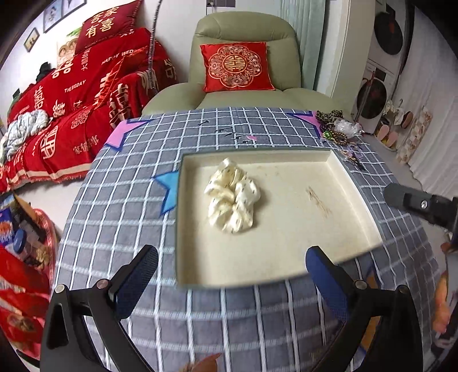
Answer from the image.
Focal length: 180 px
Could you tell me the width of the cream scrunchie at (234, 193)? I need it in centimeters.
Approximately 7.0 cm.
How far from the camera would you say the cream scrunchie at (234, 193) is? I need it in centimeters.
Approximately 23.7 cm.
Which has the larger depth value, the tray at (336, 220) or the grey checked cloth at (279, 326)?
The tray.
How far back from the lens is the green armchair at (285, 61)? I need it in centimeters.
Approximately 89.2 cm.
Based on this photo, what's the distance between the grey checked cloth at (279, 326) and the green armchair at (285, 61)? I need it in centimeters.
Approximately 132.2 cm.
